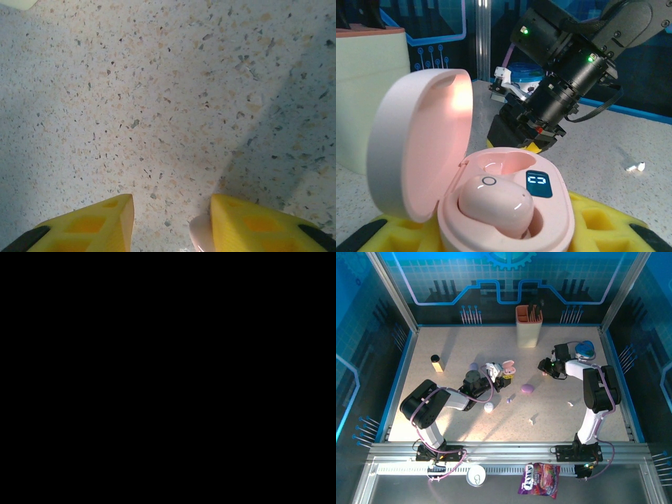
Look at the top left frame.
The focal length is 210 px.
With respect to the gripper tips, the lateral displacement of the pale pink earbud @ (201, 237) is 1.5 cm to the right.
